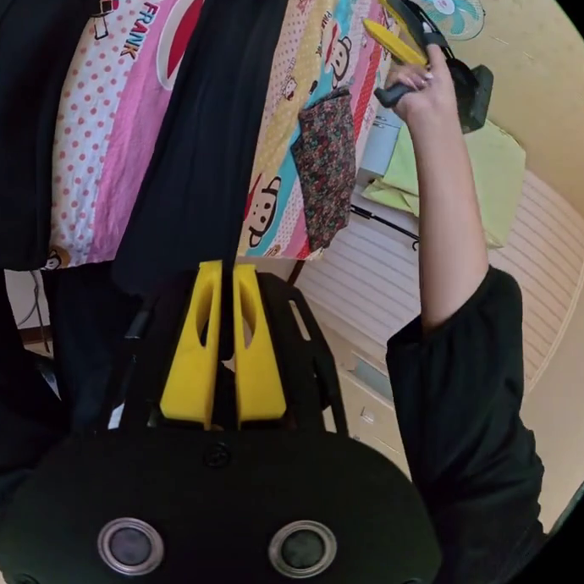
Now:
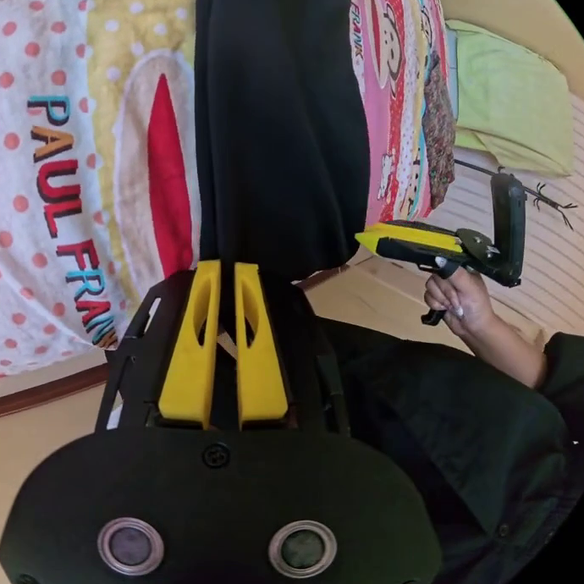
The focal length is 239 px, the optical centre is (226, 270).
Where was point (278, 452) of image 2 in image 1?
on the gripper
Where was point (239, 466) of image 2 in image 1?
on the gripper
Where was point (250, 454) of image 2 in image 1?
on the gripper
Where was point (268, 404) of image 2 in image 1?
on the gripper
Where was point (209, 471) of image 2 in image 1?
on the gripper
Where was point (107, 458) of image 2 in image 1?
on the gripper
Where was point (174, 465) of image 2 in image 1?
on the gripper
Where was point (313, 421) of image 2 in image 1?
on the gripper
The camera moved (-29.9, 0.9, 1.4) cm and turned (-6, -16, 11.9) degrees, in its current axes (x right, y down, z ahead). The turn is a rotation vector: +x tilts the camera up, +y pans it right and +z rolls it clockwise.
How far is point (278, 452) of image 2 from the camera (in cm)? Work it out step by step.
In image 1: it moves with the camera, so can't triangulate
Depth ≈ 4.6 cm
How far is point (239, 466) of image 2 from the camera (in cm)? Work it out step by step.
In image 1: it moves with the camera, so can't triangulate
Depth ≈ 4.3 cm
